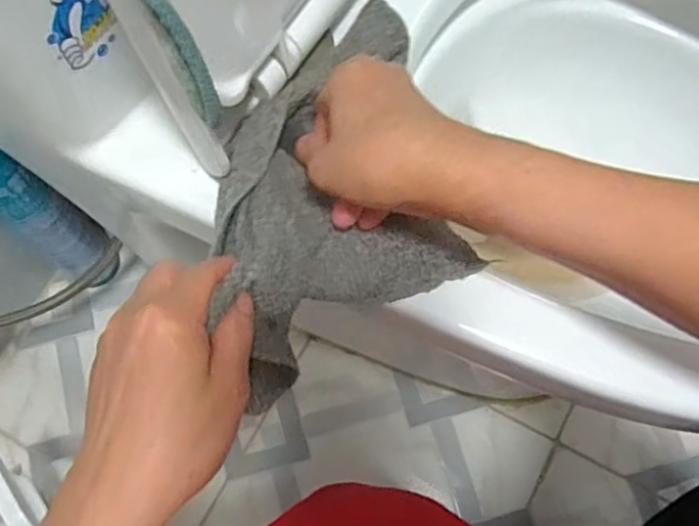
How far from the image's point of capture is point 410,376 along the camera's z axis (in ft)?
2.371

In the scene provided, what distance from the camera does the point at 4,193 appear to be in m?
0.525

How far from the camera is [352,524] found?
0.403m

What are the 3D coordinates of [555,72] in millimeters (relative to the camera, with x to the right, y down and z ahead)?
(168, -154, 532)

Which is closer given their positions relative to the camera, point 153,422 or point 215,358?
point 153,422

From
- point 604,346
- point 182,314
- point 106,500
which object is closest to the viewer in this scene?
point 106,500

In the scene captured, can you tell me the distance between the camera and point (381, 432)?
70.1 cm

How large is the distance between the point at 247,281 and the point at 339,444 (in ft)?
1.416

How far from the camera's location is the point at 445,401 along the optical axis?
71.1cm

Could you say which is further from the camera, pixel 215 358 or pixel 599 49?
pixel 599 49

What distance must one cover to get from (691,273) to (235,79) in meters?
0.228

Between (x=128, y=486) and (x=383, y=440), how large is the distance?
19.06 inches

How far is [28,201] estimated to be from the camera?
55.0 centimetres

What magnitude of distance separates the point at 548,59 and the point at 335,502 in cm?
38.6

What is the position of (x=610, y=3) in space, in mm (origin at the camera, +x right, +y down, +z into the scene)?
(194, -191, 490)

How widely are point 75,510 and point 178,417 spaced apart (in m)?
0.055

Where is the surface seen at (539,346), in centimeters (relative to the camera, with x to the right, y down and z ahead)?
(11.0, 5.0, 36.8)

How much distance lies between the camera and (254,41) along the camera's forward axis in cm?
32.9

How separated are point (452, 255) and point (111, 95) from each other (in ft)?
0.729

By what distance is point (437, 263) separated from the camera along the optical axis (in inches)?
14.17

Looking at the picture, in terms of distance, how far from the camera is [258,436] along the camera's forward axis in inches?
27.51

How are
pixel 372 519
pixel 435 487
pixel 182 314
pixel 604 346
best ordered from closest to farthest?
pixel 182 314 < pixel 604 346 < pixel 372 519 < pixel 435 487
